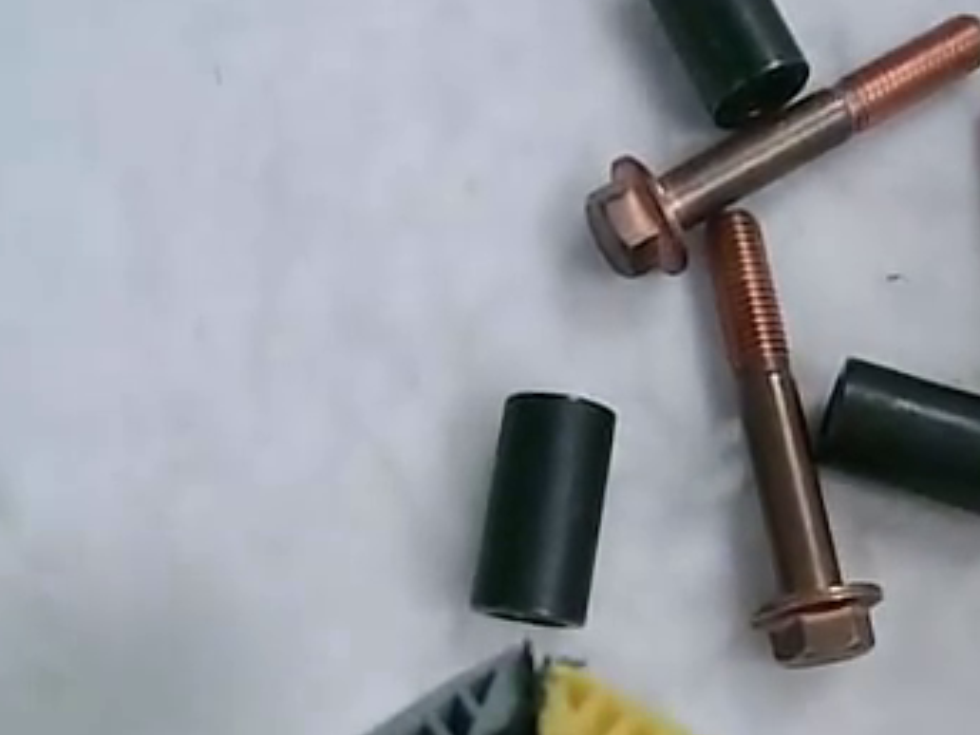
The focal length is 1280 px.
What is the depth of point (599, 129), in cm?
22.0
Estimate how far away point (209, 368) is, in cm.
21.2
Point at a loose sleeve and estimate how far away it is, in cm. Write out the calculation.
Pixel: (542, 508)
Edge pixels: (526, 621), (562, 393)
Span in pixels = sqrt((562 - 526)^2 + (621 - 393)^2) = 231 px
True span ≈ 3.5 cm
Depth = focal length * true span / span in pixels = 1280 * 3.5 / 231 = 19.4 cm
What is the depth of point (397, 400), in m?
0.211
